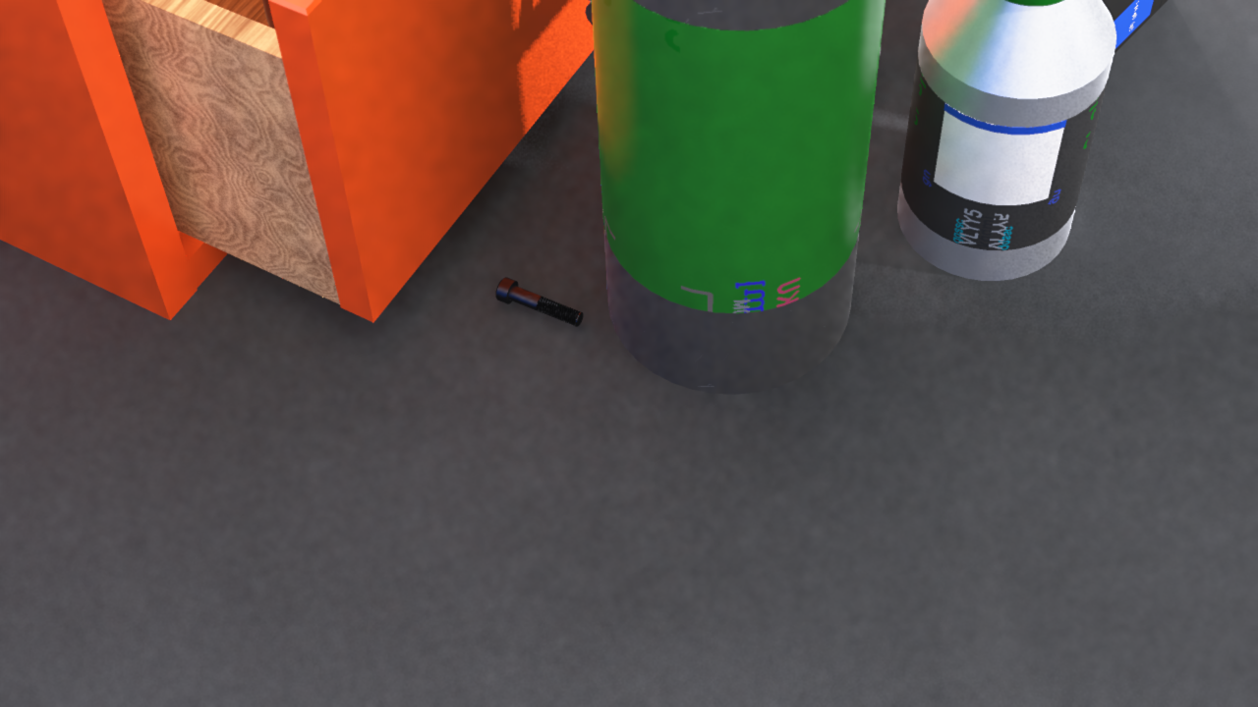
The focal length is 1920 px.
Input: camera to point (46, 98) distance pls
Output: 53cm
Input: Could you work out the distance between the bolt at (536, 301) and point (626, 151)?
Output: 9cm
Input: Estimate the camera's range to point (626, 151).
Output: 51cm
